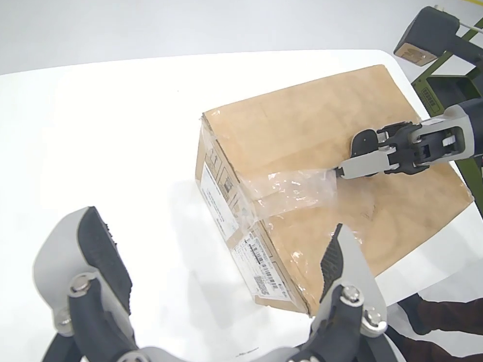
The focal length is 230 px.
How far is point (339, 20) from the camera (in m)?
1.728
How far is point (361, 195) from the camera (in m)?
0.253
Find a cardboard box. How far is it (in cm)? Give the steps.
Pixel: (297, 131)
Edges: (266, 94), (379, 273)
Apparent size = √((379 - 266)² + (273 - 94)²) = 212 px
Real size ≈ 23.8 cm
Depth = focal length × real size / apparent size = 230 × 23.8 / 212 = 25.8 cm
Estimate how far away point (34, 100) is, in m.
0.399
